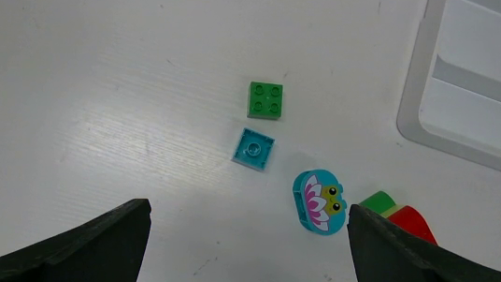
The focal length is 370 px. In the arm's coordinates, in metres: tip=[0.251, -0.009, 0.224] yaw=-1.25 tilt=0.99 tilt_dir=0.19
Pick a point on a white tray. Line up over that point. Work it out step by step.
White tray: pixel (484, 74)
Spot straight below the gripper: (215, 206)
Error right in the picture ≈ 0.276 m
Error up in the picture ≈ 0.138 m
Picture right, in the arm's axes = (cos(yaw), sin(yaw)) = (cos(-1.25), sin(-1.25)) = (0.315, -0.949)
Picture up, in the arm's axes = (-sin(yaw), cos(yaw)) = (0.949, 0.315)
Move = error right × picture right + error up × picture up = 0.276 × (0.315, -0.949) + 0.138 × (0.949, 0.315) = (0.218, -0.218) m
Goal = tip + move = (0.251, -0.009) + (0.218, -0.218) = (0.469, -0.227) m
Length of the move = √(0.218² + (-0.218)²) = 0.308 m
Lined up before moving (within 0.02 m)? 0.308 ≥ 0.02, so no
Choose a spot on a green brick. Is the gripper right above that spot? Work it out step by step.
Green brick: pixel (264, 105)
Spot straight below the gripper: (215, 206)
Error right in the picture ≈ 0.044 m
Error up in the picture ≈ 0.097 m
Picture right, in the arm's axes = (cos(yaw), sin(yaw)) = (cos(-1.25), sin(-1.25)) = (0.315, -0.949)
Picture up, in the arm's axes = (-sin(yaw), cos(yaw)) = (0.949, 0.315)
Move = error right × picture right + error up × picture up = 0.044 × (0.315, -0.949) + 0.097 × (0.949, 0.315) = (0.106, -0.011) m
Goal = tip + move = (0.251, -0.009) + (0.106, -0.011) = (0.357, -0.020) m
Length of the move = √(0.106² + (-0.011)²) = 0.107 m
Lined up (within 0.02 m)? 0.107 ≥ 0.02, so no
